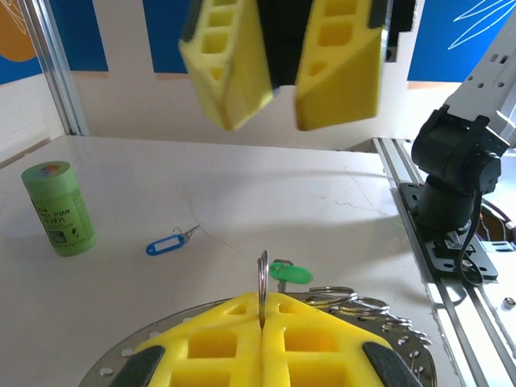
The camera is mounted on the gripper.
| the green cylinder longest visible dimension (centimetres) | 11.3 |
